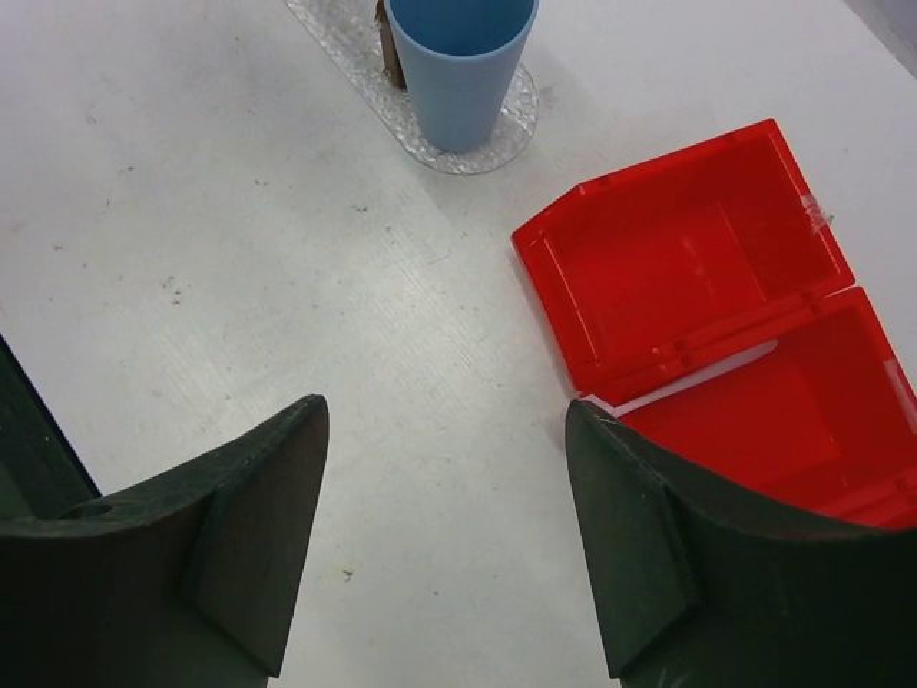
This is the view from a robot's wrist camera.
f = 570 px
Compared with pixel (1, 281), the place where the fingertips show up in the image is lower.
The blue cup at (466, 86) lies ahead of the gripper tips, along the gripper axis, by 24.9cm.
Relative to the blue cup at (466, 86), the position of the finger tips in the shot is lower.
